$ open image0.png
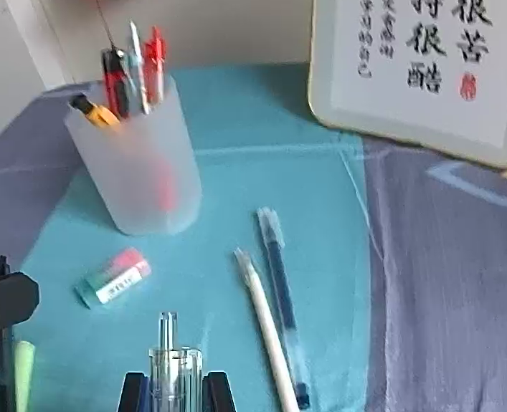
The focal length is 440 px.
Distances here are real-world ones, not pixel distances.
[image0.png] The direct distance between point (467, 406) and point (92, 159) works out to 10.1 in.
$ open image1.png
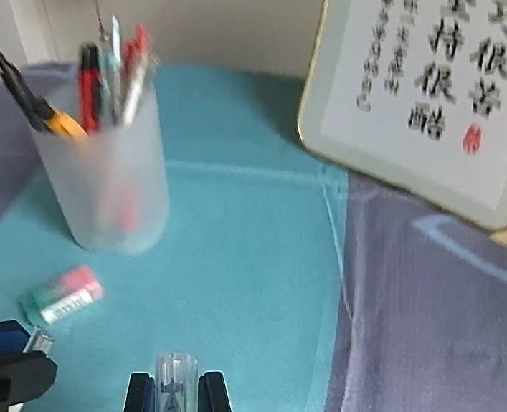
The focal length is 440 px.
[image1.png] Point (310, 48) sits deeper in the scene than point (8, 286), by 15.3 in.
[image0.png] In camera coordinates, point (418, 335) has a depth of 8.7 in.
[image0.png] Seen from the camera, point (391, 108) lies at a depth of 13.5 in.
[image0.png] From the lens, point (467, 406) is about 7.3 in away.
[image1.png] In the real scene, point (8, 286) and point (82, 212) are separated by 2.9 in, point to point.
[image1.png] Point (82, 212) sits 9.9 in from the camera.
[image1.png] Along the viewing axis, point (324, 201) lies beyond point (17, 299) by 2.8 in.
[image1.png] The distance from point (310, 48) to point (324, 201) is 15.9 in.
